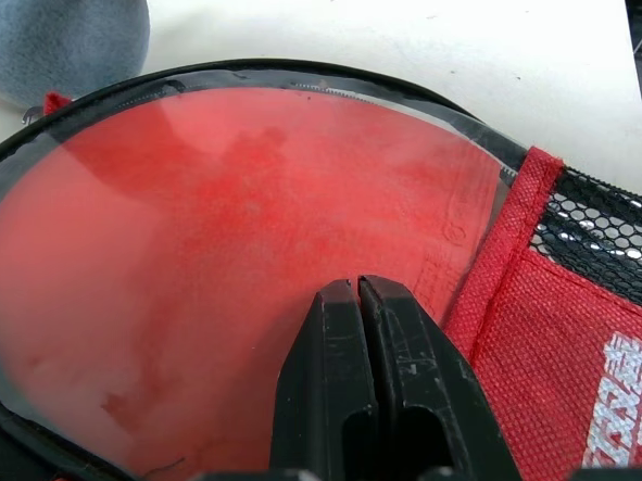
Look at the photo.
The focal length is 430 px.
point (86,228) depth from viewpoint ... 5 inches
closer to camera (point (62,154) vs the paddle at (236,276)) ... The paddle at (236,276)
point (374,336) or point (496,127) in front ... Point (374,336)
point (11,152) depth ... 6 inches
additional distance point (452,57) beyond point (171,382) ... 7 inches
line length point (452,57) to the paddle at (236,276) ... 9 inches
